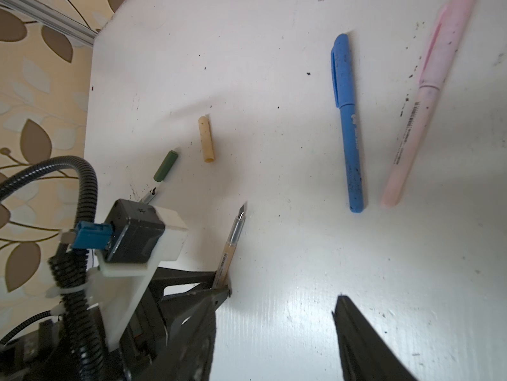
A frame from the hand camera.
**A robot ignoring depth compares the image sizes of the pink pen at column 423, row 106 and the tan cap at column 207, row 139. Would it overestimate or underestimate the true size of the pink pen at column 423, row 106 relative to the tan cap at column 207, row 139?
a. underestimate b. overestimate**
b

**If a visual-servo error is the blue pen at column 347, row 123's pixel position minus the green cap at column 165, row 166's, does the x part of that error point left or right?
a. left b. right**
b

**Suppose a hand passes sideways just in front of the lens, blocking the tan cap at column 207, row 139 later than the blue pen at column 347, row 123. From which side, left or right, did it enter?
a. right b. left**
a

**Which side of centre would the green cap at column 165, row 166 appear on in a copy of this photo wrongly mirrored left-to-right once, left or right?
a. left b. right**
b

**If the image were mirrored left-to-right, which side would the pink pen at column 423, row 106 be on relative to the tan cap at column 207, row 139, left or right?
a. left b. right**
a

**In image coordinates where y increases downward, which object has the bigger y value: the green cap at column 165, row 166 or the pink pen at column 423, row 106?
a. the pink pen b. the green cap**
b

